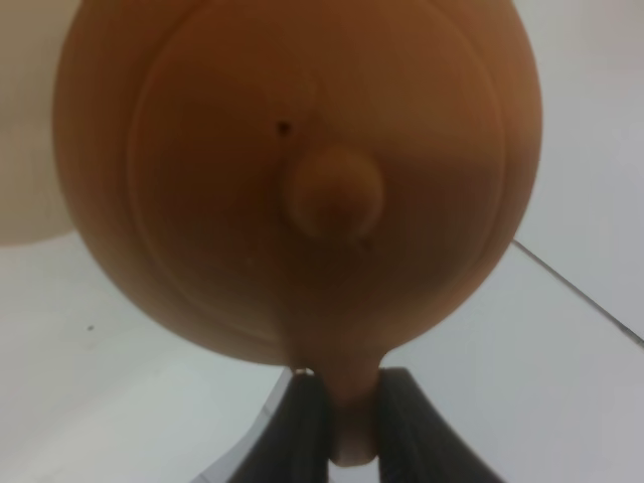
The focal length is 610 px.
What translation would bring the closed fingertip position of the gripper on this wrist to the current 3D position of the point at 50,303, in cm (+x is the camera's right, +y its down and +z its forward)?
(-11.7, -0.4, 14.0)

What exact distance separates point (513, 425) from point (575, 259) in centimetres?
16.3

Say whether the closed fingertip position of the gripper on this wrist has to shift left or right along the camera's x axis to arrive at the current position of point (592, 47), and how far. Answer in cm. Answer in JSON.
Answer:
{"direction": "right", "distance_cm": 17.1}

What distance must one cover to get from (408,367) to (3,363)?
1.294 ft

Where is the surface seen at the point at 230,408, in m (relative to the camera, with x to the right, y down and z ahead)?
(-0.088, 0.155, 0.576)

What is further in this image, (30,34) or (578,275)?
(578,275)

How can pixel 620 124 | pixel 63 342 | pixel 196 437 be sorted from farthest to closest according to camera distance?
pixel 196 437, pixel 620 124, pixel 63 342

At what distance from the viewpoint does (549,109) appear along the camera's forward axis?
0.432 metres

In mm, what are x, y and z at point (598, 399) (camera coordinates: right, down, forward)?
(207, 119, 468)

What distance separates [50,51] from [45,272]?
0.097m

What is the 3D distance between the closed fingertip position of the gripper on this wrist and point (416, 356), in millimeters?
469

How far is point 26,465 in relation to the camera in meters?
0.341

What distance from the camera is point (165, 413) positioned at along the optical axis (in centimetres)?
45.1

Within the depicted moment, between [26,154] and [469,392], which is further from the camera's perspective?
[469,392]

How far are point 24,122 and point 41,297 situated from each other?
89 millimetres

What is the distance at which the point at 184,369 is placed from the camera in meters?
0.422

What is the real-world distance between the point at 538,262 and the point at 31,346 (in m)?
0.355

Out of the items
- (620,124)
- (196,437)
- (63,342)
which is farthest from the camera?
(196,437)

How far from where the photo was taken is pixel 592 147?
0.418 metres

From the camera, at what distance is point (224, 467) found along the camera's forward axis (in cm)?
70.4

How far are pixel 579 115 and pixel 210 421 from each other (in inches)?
15.50

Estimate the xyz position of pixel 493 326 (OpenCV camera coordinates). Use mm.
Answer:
(140, 70, 511)

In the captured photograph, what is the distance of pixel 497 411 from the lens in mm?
531

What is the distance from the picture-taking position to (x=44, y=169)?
0.209 m

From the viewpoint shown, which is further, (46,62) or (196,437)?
(196,437)

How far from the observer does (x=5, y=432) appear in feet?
0.992

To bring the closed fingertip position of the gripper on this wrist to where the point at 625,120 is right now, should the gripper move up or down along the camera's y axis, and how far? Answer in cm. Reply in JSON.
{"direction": "up", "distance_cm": 10.9}
